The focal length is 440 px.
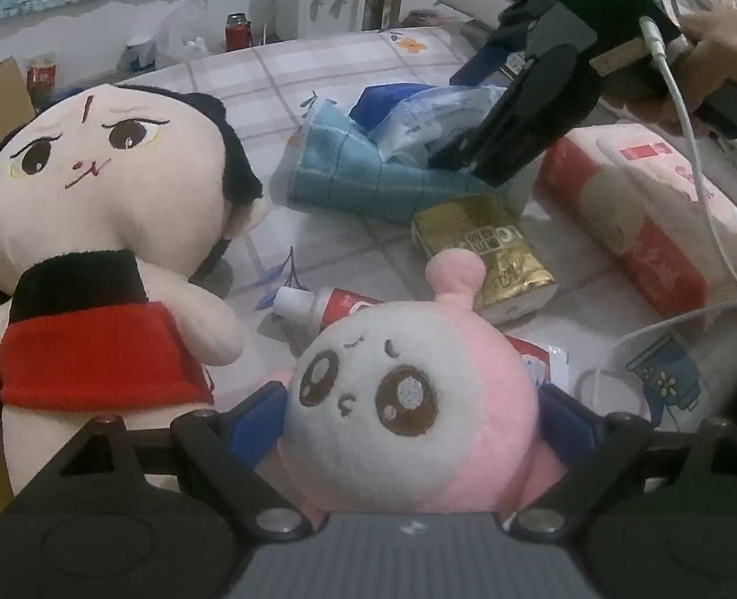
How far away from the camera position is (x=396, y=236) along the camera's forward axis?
0.28 metres

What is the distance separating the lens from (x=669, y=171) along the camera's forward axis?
0.27 meters

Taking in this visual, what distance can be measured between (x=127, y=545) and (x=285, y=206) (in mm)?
264

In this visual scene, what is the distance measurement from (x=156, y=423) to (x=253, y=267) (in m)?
0.13

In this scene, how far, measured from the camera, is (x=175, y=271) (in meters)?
0.18

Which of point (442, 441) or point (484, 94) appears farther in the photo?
point (484, 94)

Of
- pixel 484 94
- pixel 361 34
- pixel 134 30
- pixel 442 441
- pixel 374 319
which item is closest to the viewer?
pixel 442 441

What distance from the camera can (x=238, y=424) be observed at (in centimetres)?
11.0

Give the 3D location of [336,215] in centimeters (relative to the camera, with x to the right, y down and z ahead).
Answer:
(-2.2, -5.6, 29.1)

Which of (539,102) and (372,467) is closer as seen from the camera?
(372,467)

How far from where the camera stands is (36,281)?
0.455ft

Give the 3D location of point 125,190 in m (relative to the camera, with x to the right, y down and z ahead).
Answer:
(-0.099, -0.042, 0.156)

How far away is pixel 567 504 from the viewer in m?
0.06

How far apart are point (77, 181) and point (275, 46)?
0.39 metres

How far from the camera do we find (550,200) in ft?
1.05

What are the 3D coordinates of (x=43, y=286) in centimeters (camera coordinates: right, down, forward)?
(-12.7, -0.4, 13.9)

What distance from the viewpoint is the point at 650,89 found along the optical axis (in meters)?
0.18

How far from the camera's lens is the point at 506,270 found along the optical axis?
23.4cm

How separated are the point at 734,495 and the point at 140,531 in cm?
9.6

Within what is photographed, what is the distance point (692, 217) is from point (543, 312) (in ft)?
0.43

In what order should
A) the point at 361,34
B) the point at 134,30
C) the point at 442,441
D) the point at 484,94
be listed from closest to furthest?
the point at 442,441 < the point at 484,94 < the point at 361,34 < the point at 134,30

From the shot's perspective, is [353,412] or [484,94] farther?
[484,94]

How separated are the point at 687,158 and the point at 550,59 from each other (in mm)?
202
